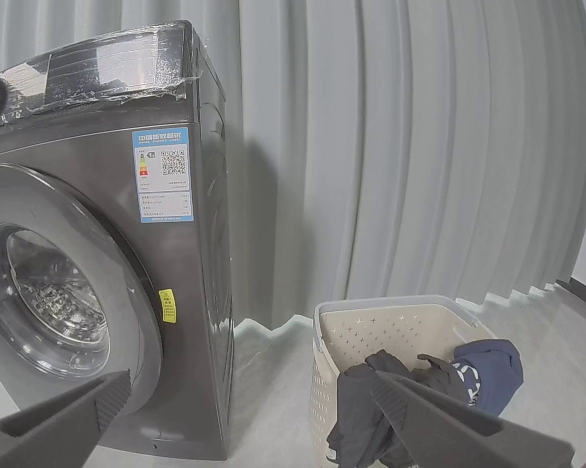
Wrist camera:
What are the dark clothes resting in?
In the laundry basket.

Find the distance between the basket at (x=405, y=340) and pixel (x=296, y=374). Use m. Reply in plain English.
0.359 metres or so.

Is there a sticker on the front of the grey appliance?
Yes, there is a sticker on its front.

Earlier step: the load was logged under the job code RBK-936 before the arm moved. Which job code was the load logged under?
RBK-936

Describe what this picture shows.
A dark grey front-loading washing machine stands on a pale floor near a basket of dark clothes, with a light grey curtain behind them and two gripper fingers at the bottom edge.

